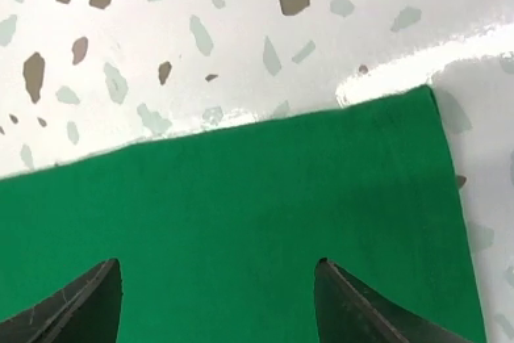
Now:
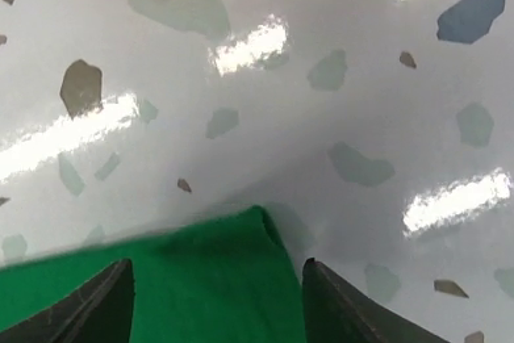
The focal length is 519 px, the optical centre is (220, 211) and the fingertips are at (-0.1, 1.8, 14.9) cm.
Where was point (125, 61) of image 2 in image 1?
out of view
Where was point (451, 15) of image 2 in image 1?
out of view
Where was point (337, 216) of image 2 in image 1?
[493, 102]
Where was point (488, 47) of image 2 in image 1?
out of view
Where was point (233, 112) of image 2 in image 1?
[417, 10]
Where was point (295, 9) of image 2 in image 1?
out of view
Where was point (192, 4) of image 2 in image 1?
out of view
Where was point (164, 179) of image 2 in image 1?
[349, 64]
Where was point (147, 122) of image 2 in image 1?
[344, 17]
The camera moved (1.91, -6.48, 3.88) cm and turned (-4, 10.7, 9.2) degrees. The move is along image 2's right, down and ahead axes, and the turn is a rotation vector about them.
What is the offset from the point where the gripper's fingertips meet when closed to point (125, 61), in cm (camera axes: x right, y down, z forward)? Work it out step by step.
Same point in image 1: out of view, so can't triangulate
Estimated depth ≈ 15.1 cm
Right of the camera = (x - centre x) * depth / focal length = (125 - 220) * 15.1 / 519 = -2.8 cm
Down from the camera = (y - centre y) * depth / focal length = (61 - 211) * 15.1 / 519 = -4.4 cm
From the fingertips = (right, down, depth) - fingertips = (-2.8, -4.4, 15.1) - (-0.1, 1.8, 14.9) = (-2.7, -6.2, 0.2) cm
Would the fingertips close on that exact spot? no
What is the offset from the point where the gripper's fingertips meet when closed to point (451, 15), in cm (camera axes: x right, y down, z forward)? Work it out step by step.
Same point in image 1: out of view, so can't triangulate
Estimated depth ≈ 13.1 cm
Right of the camera = (x - centre x) * depth / focal length = (451 - 220) * 13.1 / 519 = 5.8 cm
Down from the camera = (y - centre y) * depth / focal length = (15 - 211) * 13.1 / 519 = -4.9 cm
From the fingertips = (right, down, depth) - fingertips = (5.8, -4.9, 13.1) - (-0.1, 1.8, 14.9) = (5.9, -6.7, -1.8) cm
Would the fingertips close on that exact spot? no
